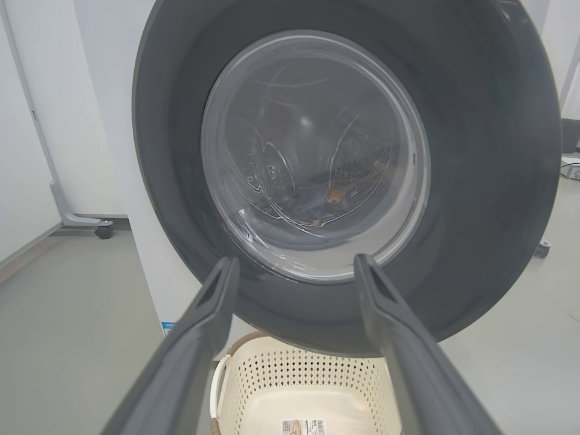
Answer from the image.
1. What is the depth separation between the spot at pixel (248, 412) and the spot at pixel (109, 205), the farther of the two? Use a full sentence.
Behind the spot at pixel (248, 412), at a greater camera distance, sits the spot at pixel (109, 205), by 54 centimetres.
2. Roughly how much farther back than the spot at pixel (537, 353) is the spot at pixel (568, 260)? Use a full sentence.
Relative to the spot at pixel (537, 353), the spot at pixel (568, 260) is further back by 29 centimetres.
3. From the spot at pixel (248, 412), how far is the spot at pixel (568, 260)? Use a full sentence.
The actual distance between the spot at pixel (248, 412) and the spot at pixel (568, 260) is close to 109 centimetres.
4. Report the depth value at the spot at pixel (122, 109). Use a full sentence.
Measured from the camera, the spot at pixel (122, 109) is 35 centimetres away.
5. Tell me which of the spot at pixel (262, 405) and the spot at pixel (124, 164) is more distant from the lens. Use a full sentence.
Of the spot at pixel (262, 405) and the spot at pixel (124, 164), the more remote from the camera is the spot at pixel (262, 405).
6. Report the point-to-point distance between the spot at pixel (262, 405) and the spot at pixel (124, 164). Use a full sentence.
Going straight from the spot at pixel (262, 405) to the spot at pixel (124, 164) covers 46 centimetres.
